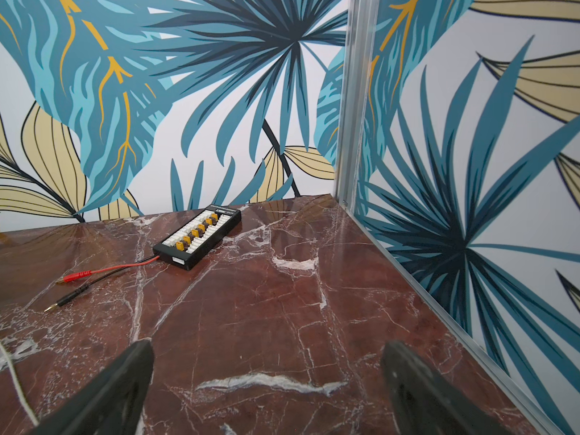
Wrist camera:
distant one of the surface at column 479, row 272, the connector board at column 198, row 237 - The connector board at column 198, row 237
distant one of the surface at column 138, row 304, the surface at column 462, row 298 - The surface at column 462, row 298
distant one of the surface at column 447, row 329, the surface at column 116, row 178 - The surface at column 116, row 178
